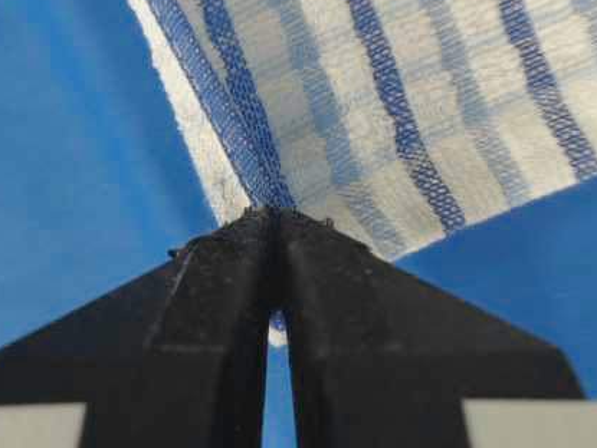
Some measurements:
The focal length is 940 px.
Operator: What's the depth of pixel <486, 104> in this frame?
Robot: 0.199 meters.
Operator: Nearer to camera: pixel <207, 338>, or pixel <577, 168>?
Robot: Pixel <207, 338>.
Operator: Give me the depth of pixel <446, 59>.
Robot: 0.200 meters.
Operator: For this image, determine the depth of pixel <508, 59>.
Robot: 0.197 meters.
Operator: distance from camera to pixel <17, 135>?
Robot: 0.220 meters.
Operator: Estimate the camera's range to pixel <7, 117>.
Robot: 0.220 meters.
